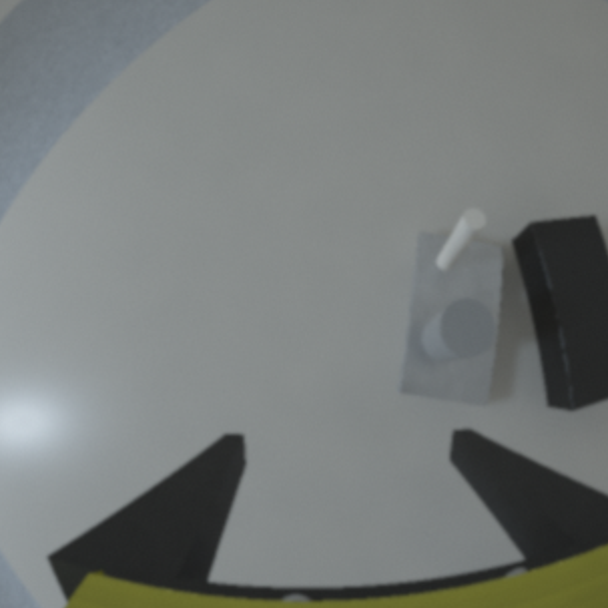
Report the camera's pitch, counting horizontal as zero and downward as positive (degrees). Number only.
76

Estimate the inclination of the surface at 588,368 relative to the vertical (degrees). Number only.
90

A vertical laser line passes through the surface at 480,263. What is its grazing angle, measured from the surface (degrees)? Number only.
90

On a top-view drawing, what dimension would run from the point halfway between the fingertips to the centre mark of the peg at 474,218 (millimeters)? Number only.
113

